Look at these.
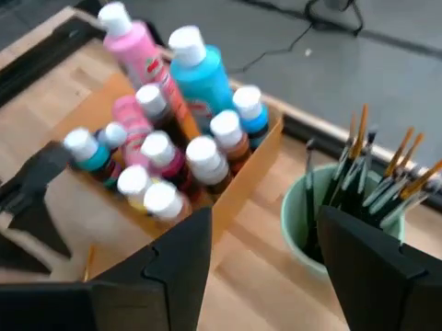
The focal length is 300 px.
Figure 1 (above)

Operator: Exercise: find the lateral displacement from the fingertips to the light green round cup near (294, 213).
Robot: Taken left-right from the claw, the light green round cup near (294, 213) is located 3 cm right.
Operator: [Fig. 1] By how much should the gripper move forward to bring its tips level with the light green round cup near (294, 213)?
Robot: In the gripper's forward direction, the gap from the tips to the light green round cup near (294, 213) measures 11 cm.
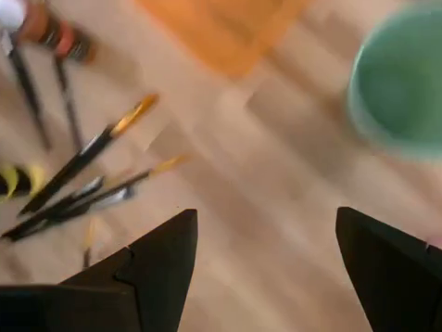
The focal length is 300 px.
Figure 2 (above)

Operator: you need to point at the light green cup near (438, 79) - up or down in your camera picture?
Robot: As shown by the wrist cam, the gripper reaches the light green cup near (438, 79) in aim by moving up.
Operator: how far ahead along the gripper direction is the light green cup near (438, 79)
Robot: To be level with the light green cup near (438, 79), the gripper must still advance 12 cm.
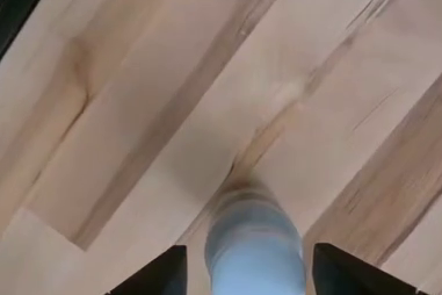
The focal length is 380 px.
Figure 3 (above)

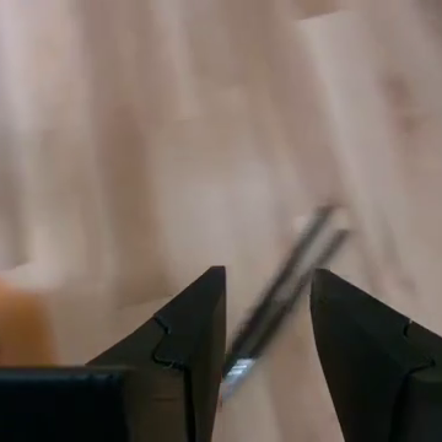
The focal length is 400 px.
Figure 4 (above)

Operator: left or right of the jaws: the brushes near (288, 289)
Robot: With the gripper as reference, the brushes near (288, 289) sit to the right.
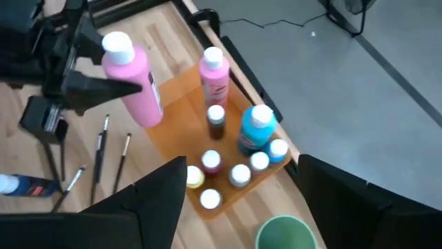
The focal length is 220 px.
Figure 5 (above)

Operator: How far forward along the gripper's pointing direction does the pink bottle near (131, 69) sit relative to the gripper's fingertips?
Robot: Moving straight along its axis, the tool tip reaches the level of the pink bottle near (131, 69) after 15 cm.
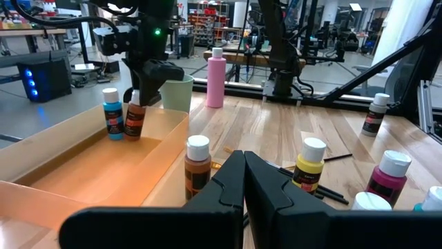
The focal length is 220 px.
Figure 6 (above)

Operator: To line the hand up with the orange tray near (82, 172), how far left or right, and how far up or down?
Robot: The sideways and vertical offset from the gripper's axis to the orange tray near (82, 172) is 23 cm left and 13 cm down.
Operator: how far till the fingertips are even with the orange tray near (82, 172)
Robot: The fingertips would draw even with the orange tray near (82, 172) after a forward move of 21 cm.
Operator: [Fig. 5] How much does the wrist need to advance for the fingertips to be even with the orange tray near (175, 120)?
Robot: The fingertips would draw even with the orange tray near (175, 120) after a forward move of 34 cm.
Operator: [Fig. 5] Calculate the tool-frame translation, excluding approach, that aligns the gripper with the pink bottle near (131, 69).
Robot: Lining the jaws up with the pink bottle near (131, 69) requires a translation of 11 cm left and 3 cm up.
